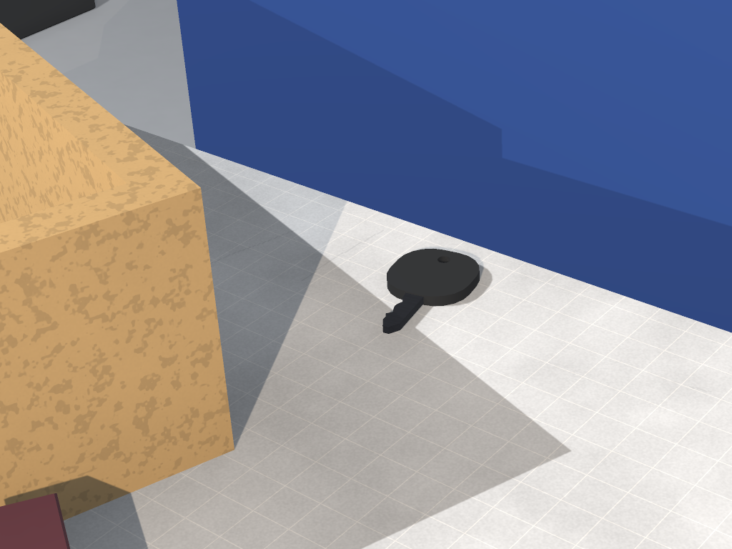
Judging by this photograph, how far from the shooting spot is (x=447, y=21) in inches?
34.58

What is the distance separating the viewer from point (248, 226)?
47.7 cm

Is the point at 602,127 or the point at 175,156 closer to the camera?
the point at 175,156

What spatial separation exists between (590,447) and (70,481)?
127mm

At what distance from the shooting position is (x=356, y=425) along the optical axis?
0.383 metres

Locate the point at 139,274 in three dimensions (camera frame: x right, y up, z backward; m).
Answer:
(-0.052, 0.000, -0.340)

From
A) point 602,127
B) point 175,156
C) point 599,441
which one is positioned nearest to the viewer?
point 599,441

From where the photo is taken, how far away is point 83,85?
294.3cm

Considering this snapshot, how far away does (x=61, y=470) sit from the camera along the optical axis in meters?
0.351

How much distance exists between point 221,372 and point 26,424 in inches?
1.96

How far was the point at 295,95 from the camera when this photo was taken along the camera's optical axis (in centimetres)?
99.2

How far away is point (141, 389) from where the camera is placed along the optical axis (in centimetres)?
35.4

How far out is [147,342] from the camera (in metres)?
0.349

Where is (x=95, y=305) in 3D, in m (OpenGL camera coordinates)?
(-0.061, -0.007, -0.337)

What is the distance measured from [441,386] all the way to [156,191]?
101 mm

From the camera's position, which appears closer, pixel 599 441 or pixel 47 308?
pixel 47 308

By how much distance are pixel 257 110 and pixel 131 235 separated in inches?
27.47

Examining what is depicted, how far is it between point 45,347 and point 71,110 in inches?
2.90

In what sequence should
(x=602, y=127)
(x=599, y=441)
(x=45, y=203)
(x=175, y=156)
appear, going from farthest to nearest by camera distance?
1. (x=602, y=127)
2. (x=175, y=156)
3. (x=45, y=203)
4. (x=599, y=441)

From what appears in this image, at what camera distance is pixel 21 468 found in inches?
13.56

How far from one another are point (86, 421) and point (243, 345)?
0.253 feet

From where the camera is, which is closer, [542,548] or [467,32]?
[542,548]

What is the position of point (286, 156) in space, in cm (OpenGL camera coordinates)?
(-5.5, 8.1, -102.6)
